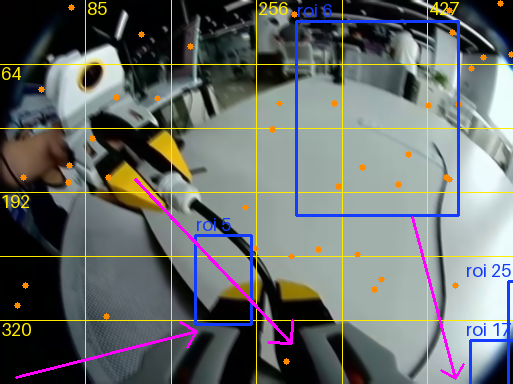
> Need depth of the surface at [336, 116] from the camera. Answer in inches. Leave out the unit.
18.7
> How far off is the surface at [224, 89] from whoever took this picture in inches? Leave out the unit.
131.6
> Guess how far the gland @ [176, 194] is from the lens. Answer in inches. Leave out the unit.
4.0
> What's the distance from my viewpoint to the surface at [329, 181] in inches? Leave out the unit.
12.1
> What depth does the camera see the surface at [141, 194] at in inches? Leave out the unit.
3.8
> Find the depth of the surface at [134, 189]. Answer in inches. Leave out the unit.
3.7
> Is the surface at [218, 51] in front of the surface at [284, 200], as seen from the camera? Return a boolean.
False
